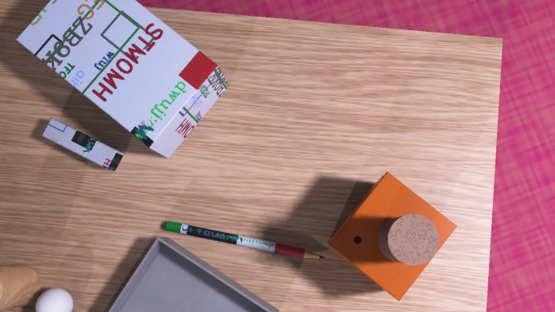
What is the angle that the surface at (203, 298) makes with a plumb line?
approx. 90 degrees
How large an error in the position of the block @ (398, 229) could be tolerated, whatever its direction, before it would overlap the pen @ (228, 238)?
approx. 9 mm
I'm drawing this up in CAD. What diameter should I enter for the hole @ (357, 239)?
approx. 5 mm
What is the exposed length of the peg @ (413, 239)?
approx. 52 mm
